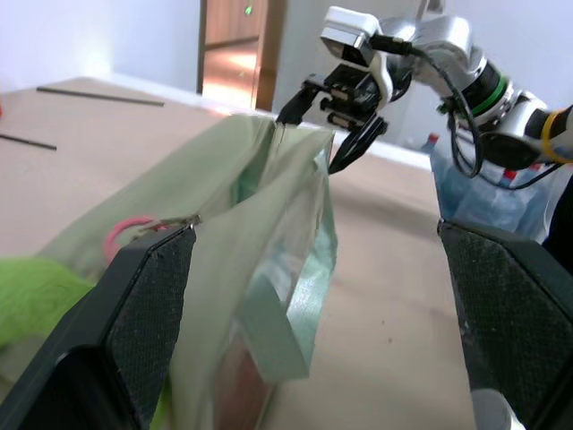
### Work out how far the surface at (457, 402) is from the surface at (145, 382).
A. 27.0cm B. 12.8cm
A

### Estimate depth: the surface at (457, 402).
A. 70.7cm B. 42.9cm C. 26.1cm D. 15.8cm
C

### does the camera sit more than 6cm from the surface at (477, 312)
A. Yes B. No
A

